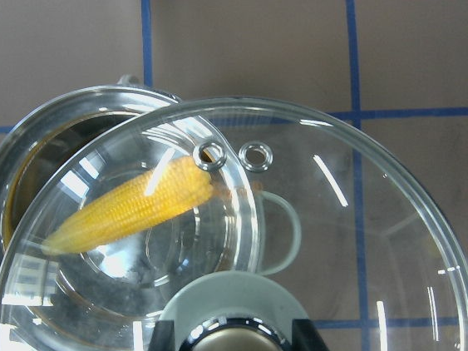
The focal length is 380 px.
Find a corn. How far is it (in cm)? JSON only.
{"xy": [169, 190], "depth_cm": 24.5}
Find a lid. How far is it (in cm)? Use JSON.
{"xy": [336, 231], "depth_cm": 43.4}
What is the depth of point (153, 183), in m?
0.243
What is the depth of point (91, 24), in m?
0.457
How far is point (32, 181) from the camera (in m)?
0.353
